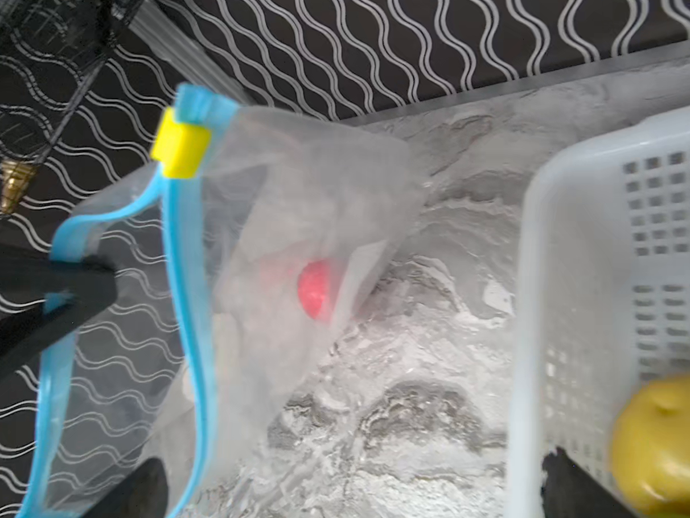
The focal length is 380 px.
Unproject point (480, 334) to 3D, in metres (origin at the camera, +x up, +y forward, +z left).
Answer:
(-0.061, 0.326, -0.118)

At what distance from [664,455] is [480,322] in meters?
0.159

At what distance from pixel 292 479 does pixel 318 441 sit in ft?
0.144

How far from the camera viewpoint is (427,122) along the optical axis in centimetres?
48.3

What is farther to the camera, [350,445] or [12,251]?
[350,445]

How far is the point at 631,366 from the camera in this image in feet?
0.806

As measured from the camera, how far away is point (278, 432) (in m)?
0.426

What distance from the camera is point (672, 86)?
30.9cm

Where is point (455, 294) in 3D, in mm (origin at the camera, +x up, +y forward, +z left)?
(-32, 358, -104)

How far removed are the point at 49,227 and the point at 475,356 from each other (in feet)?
1.880

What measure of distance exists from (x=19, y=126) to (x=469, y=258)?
584 millimetres

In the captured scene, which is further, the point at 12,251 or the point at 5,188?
the point at 5,188

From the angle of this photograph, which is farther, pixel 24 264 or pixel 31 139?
pixel 31 139

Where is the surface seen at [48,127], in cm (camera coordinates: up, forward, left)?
(16.6, 53.0, 40.0)

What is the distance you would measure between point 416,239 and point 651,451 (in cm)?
26.6

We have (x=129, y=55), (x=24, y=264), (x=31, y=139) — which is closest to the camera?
(x=24, y=264)

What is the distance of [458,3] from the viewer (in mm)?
404

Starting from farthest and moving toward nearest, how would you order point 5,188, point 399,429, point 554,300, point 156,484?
1. point 5,188
2. point 399,429
3. point 554,300
4. point 156,484

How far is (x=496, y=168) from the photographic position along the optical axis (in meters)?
0.387

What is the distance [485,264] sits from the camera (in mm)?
350

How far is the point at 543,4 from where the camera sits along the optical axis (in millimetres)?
370

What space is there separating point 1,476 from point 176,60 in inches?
24.12

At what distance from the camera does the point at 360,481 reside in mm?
340
